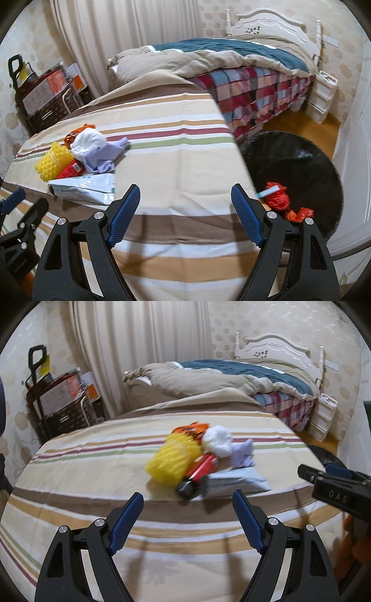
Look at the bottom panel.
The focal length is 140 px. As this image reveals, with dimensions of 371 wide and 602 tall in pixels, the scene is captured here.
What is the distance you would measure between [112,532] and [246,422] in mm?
312

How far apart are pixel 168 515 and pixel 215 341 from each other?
9.203 ft

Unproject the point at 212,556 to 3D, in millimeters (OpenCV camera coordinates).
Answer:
(26, 97, 110)

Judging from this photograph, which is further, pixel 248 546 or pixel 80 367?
pixel 80 367

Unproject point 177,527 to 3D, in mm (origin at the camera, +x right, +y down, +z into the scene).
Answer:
(-9, 75, 137)

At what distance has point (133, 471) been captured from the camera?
0.203 metres

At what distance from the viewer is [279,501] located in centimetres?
14.5

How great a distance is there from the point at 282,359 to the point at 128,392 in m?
2.194

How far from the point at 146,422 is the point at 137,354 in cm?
173.7

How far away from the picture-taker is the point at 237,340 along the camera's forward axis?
5.843ft

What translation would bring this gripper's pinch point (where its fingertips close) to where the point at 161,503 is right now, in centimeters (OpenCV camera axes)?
(-3.0, 2.1, 3.1)

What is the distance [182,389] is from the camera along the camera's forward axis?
487mm

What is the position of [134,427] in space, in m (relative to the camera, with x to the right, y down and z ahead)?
(-0.118, -0.066, 0.305)

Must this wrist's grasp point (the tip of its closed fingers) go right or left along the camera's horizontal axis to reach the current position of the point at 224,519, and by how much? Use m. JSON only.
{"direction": "right", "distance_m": 0.042}

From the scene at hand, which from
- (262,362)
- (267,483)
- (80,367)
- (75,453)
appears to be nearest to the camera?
(267,483)

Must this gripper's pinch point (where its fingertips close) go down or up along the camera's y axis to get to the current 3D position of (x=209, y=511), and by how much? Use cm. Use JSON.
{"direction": "down", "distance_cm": 2.7}

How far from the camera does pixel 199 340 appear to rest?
1.719 meters

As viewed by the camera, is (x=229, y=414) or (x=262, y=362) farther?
(x=262, y=362)

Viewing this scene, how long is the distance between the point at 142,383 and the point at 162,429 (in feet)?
2.426

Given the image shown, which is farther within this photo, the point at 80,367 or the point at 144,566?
the point at 80,367

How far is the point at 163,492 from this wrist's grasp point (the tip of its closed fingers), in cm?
5.2

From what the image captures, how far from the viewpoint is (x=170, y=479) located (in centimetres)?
15.8

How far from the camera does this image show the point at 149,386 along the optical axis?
72.9cm

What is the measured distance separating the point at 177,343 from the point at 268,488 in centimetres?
224.0

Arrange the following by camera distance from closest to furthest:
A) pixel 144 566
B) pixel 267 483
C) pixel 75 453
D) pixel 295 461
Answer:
pixel 144 566 → pixel 267 483 → pixel 295 461 → pixel 75 453

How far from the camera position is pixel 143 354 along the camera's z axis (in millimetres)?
1454

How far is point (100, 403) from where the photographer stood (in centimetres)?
145.0
